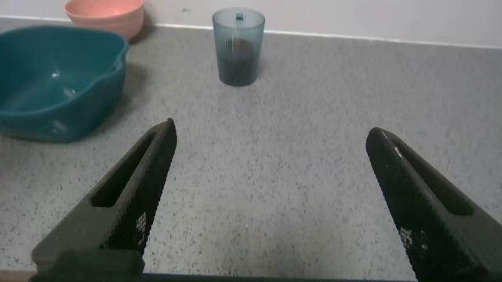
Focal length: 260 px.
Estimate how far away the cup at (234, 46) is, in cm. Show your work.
Physical span ≈ 7.6 cm
Edge pixels: (215, 46), (261, 46)
Apparent span = 261 - 215 = 46 px
Depth = focal length · physical span / apparent span = 260 · 7.6 / 46 = 43.0 cm
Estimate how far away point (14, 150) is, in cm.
33.4
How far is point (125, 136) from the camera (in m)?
0.358
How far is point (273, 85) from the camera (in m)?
0.453
